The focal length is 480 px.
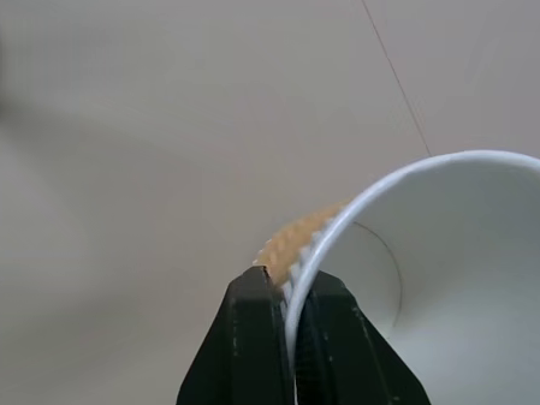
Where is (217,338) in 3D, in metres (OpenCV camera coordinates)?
(-0.008, 0.020, 0.068)

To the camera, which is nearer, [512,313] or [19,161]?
[512,313]

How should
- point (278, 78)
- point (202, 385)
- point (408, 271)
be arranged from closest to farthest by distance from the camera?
point (202, 385), point (408, 271), point (278, 78)

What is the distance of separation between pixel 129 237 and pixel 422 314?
0.093 m

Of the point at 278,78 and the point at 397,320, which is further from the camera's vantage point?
the point at 278,78

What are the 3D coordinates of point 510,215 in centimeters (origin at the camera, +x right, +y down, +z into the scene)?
(4.2, 0.2, 8.6)

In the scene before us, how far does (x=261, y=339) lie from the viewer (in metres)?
0.065

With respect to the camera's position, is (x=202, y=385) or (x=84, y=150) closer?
(x=202, y=385)

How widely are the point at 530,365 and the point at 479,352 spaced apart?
15 millimetres

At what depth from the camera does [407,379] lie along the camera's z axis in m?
0.064

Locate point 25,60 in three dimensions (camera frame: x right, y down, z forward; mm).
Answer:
(-80, -47, 151)

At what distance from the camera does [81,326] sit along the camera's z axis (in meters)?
0.139

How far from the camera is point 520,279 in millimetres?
104

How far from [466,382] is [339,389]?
7.2 cm

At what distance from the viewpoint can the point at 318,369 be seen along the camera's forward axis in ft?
0.212

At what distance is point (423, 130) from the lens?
224mm

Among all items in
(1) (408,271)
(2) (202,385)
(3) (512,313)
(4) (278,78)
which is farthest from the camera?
(4) (278,78)

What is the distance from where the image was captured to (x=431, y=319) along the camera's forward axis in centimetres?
13.5

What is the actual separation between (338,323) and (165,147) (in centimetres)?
11.4

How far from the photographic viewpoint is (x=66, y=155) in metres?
0.151

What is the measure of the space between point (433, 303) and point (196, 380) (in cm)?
9.1

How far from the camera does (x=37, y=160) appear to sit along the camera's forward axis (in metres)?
0.146

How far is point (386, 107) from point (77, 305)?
0.502 ft
